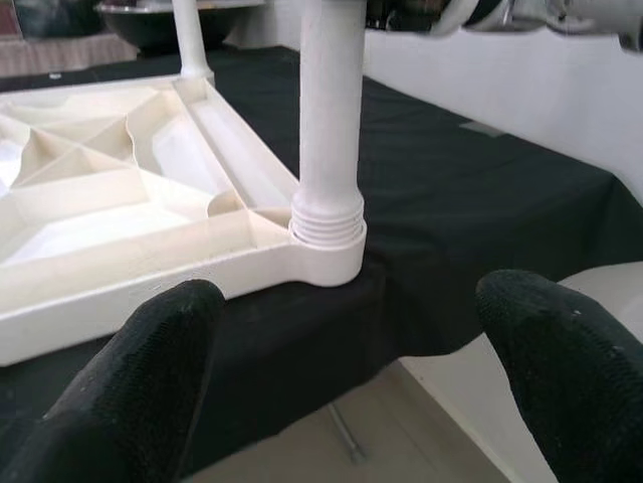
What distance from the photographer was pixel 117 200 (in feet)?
1.229

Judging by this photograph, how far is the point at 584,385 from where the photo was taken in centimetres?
6.8

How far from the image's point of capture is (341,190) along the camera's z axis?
28.2cm

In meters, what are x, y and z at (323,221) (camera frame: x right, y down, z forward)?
(-0.001, -0.013, 0.289)

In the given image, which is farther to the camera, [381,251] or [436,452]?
[436,452]

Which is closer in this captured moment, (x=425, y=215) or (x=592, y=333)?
(x=592, y=333)

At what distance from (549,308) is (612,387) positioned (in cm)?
1.7

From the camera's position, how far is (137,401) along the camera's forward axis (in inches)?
2.51

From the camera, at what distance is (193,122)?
21.14 inches

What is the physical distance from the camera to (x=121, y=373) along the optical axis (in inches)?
2.53

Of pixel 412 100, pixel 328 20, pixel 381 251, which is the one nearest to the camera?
pixel 328 20

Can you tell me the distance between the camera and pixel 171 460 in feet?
0.223

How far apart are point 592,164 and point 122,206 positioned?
0.516m

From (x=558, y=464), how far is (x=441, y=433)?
2.915ft

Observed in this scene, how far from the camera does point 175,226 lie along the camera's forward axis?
29.3 cm

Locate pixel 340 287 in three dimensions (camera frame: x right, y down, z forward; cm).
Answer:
(1.2, 3.6, 31.4)

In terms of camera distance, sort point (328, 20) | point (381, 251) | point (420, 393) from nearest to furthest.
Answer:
point (328, 20) < point (381, 251) < point (420, 393)

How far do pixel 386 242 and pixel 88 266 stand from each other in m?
0.226

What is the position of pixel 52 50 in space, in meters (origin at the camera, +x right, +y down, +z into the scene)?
(-0.623, -0.435, 0.937)

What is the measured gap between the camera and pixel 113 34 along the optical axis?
3.109ft

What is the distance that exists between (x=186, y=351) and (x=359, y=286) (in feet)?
0.798

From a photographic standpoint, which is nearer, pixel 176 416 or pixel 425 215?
pixel 176 416
